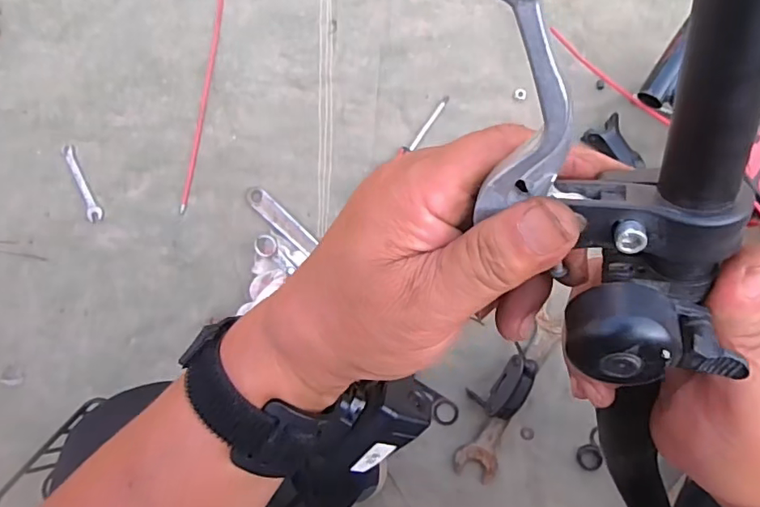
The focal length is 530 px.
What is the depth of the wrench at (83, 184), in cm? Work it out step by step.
Edges: (69, 145), (98, 223)
Real size parallel to the image plane ≈ 13.2 cm
Apparent size = √((98 − 69)² + (223 − 145)²) = 83 px
Distance from the camera = focal length × real size / apparent size = 530 × 13.2 / 83 = 84.3 cm
